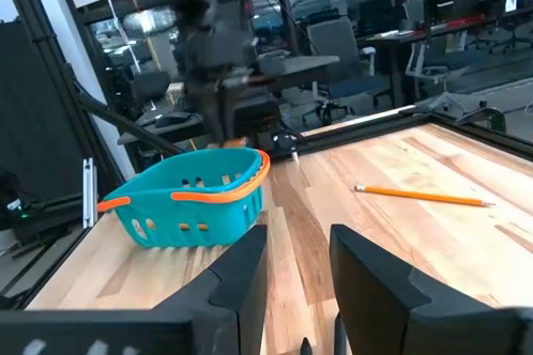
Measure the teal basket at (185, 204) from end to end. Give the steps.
True span ~ 23.4 cm
Endpoints: (104, 197), (261, 197)
Span in the image = 261 - 104 = 157 px
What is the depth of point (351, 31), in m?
3.168
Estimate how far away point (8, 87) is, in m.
2.041
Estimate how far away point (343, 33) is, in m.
3.158
